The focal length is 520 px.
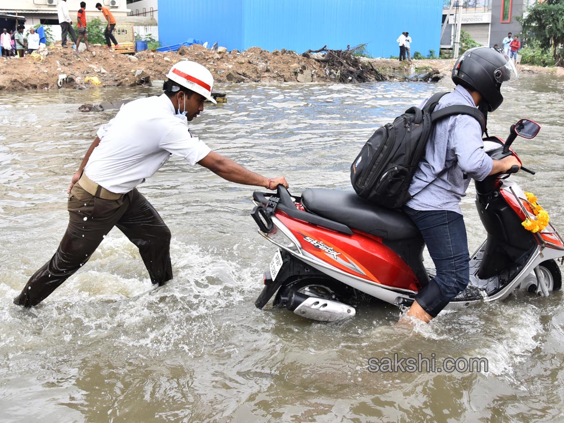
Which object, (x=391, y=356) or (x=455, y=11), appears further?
(x=455, y=11)

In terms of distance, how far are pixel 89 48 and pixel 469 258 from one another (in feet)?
72.0

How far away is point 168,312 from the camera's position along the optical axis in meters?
3.85

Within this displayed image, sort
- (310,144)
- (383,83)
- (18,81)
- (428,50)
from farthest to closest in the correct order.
1. (428,50)
2. (383,83)
3. (18,81)
4. (310,144)

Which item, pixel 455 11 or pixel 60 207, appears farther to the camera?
pixel 455 11

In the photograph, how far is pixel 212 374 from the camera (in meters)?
3.07

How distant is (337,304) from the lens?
3427 millimetres

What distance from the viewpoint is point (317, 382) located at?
9.85 feet

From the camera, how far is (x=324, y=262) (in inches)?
129

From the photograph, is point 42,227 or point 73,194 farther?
point 42,227

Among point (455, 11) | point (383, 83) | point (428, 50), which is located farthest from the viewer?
point (455, 11)

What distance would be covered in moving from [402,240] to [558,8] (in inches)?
1209

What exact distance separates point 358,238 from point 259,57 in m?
22.8

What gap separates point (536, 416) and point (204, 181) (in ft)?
17.9

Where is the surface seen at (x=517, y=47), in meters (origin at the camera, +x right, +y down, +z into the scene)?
(14.81, -10.33, 32.65)

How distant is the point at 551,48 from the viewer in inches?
1266

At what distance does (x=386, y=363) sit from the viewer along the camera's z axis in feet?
10.5

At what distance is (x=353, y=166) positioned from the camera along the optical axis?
132 inches

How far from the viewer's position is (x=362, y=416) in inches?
107

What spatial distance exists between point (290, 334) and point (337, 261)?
642mm

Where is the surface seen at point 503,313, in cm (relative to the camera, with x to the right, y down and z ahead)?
(163, 75, 383)

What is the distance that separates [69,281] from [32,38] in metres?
24.1

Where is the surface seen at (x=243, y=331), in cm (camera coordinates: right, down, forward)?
(-26, 83, 357)
